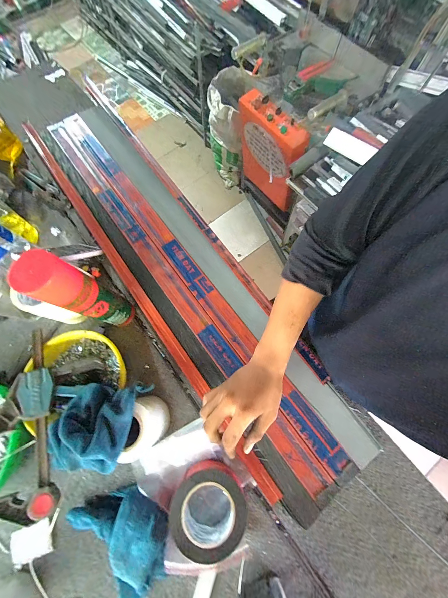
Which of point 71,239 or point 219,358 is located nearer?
point 219,358

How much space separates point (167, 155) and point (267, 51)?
1154mm

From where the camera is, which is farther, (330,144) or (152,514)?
(330,144)

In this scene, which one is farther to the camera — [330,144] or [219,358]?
[330,144]

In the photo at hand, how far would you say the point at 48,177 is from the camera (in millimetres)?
631

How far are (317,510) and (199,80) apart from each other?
2231 mm

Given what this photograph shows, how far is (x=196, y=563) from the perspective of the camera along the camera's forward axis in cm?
34.6

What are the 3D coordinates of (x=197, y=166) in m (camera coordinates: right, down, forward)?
(-0.234, -1.159, 2.035)

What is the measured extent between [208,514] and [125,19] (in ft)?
10.016

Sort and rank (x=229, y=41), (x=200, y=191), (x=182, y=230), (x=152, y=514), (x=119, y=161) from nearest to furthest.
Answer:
1. (x=152, y=514)
2. (x=182, y=230)
3. (x=119, y=161)
4. (x=229, y=41)
5. (x=200, y=191)

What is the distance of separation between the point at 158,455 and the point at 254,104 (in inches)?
57.60

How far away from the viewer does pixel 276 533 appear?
0.396 metres

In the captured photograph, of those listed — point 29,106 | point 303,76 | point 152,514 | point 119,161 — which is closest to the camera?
point 152,514

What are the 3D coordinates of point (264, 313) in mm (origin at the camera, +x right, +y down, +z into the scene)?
(89, 31, 508)

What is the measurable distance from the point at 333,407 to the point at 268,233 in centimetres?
154.5

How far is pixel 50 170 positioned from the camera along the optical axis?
2.079 feet

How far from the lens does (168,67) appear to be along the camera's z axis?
1.797 m

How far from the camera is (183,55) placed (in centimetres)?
155.3

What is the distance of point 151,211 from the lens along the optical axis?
0.596 metres

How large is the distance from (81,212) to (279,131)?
39.01 inches

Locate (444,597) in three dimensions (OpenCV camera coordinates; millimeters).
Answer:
(341, 462, 361)

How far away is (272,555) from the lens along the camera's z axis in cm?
38.4

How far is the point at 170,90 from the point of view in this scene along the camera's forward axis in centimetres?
199.4
